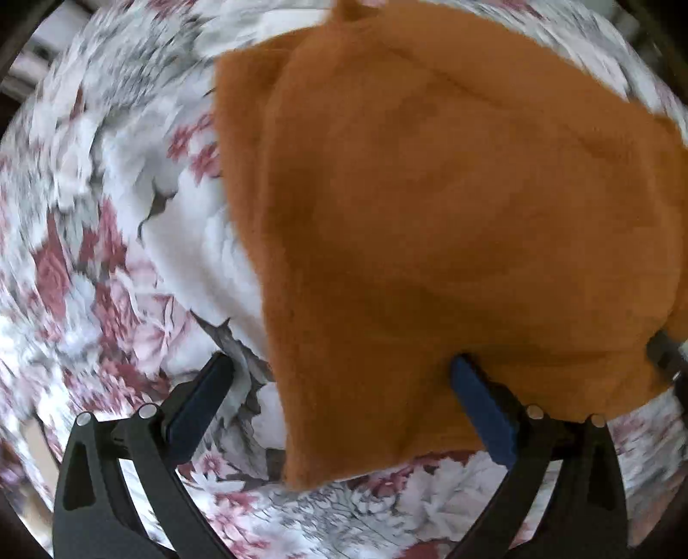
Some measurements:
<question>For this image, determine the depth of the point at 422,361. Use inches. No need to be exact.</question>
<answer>The point at 422,361 sits 4 in from the camera.</answer>
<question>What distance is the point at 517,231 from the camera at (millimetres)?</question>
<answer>The estimated depth of the point at 517,231 from the camera is 87 mm.</answer>
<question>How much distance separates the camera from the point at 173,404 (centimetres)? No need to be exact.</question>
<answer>The point at 173,404 appears at a camera distance of 6 cm.</answer>
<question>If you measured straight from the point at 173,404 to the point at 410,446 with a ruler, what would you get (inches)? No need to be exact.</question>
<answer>The point at 173,404 and the point at 410,446 are 4 in apart.</answer>
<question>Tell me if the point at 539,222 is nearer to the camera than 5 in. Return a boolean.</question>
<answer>true</answer>
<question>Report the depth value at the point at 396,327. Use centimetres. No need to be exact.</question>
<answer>The camera sees the point at 396,327 at a depth of 10 cm.</answer>
